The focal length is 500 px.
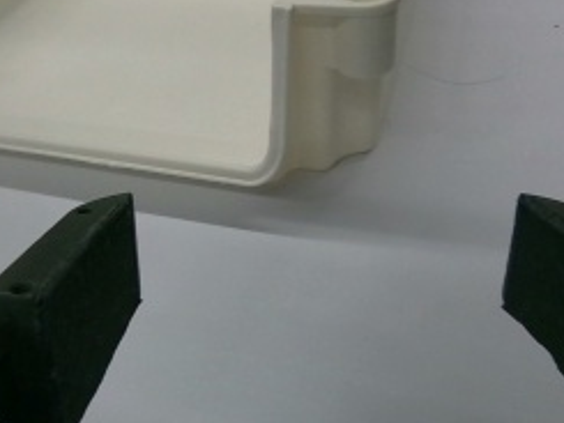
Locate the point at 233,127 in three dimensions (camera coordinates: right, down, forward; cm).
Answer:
(-2.3, -3.9, 23.1)

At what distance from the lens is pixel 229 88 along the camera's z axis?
25.2 cm

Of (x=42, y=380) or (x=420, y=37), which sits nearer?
(x=42, y=380)

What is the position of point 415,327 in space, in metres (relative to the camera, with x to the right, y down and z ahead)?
(0.042, 0.036, 0.159)

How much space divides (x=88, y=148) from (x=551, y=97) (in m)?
0.20

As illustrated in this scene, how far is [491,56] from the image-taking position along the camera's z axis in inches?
9.83

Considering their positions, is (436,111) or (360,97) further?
(436,111)

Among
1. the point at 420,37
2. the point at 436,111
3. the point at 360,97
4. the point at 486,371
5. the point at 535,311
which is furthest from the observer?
the point at 420,37

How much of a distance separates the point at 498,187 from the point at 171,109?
154 mm

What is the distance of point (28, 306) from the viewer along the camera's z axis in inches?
2.46

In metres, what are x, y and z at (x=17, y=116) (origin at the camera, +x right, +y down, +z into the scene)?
(-0.139, -0.050, 0.257)

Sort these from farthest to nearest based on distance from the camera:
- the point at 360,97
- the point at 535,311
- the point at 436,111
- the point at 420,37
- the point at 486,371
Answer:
the point at 420,37 → the point at 436,111 → the point at 360,97 → the point at 486,371 → the point at 535,311

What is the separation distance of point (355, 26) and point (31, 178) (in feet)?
0.52

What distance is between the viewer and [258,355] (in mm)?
158

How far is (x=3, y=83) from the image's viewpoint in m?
0.28

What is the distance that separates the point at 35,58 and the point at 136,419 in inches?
9.37

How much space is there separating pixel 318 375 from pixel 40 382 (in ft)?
0.33

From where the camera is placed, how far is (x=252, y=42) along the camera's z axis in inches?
11.06

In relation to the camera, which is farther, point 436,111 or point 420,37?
point 420,37

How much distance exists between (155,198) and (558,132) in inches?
6.71

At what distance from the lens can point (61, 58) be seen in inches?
11.51

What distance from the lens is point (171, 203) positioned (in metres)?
0.20

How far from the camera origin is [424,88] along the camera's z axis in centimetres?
23.8
